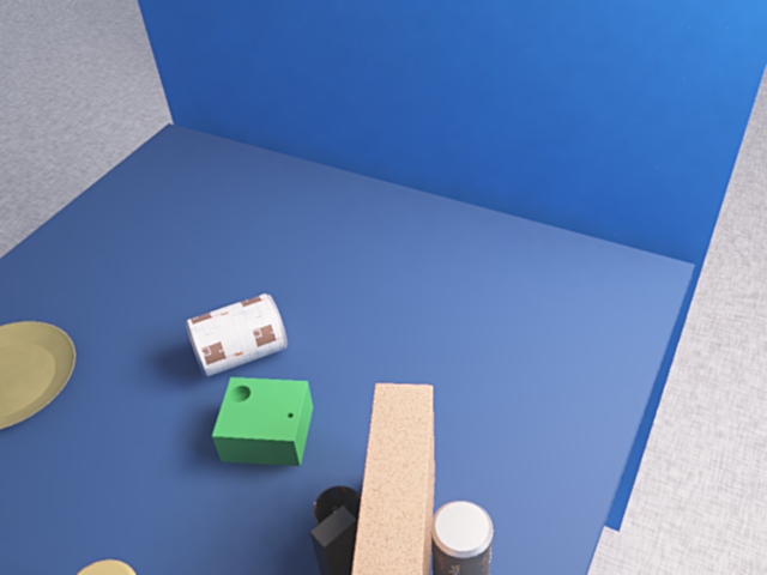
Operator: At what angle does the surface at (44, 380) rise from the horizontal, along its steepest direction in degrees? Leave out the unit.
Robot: 2
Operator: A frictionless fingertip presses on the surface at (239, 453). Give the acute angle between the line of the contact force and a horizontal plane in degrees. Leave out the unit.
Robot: 0
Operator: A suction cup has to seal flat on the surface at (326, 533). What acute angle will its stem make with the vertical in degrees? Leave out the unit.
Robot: 0
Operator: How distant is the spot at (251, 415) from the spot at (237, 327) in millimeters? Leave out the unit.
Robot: 122
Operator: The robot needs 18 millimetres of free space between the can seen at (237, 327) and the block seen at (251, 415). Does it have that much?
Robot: yep
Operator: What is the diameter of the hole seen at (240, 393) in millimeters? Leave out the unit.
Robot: 24
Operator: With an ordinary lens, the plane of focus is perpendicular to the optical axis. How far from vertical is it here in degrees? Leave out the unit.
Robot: 44
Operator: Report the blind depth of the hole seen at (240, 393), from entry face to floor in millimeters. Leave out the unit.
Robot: 14
